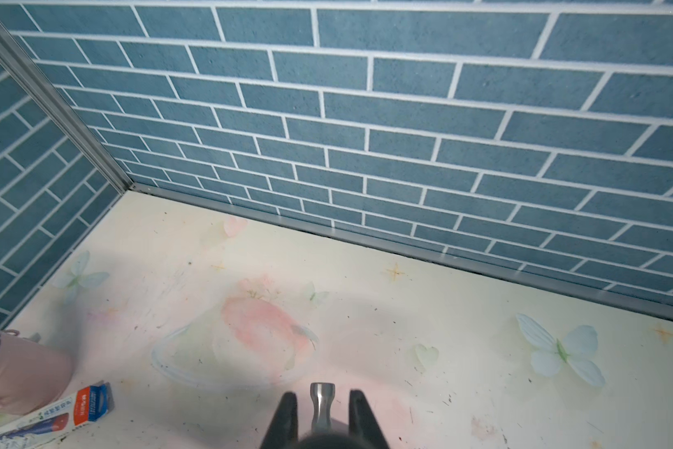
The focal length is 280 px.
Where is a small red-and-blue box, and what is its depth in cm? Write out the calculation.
Location: (46, 416)
Edges: (38, 410), (52, 440)
Size in pixels = sqrt((52 - 38)^2 + (440 - 410)^2) = 33 px
Physical size: about 5.0 cm
Distance from the camera = focal length * physical size / size in pixels = 280 * 5.0 / 33 = 42.4 cm
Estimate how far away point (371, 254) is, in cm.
51.5
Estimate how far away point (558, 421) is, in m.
0.359
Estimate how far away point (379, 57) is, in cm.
30.4
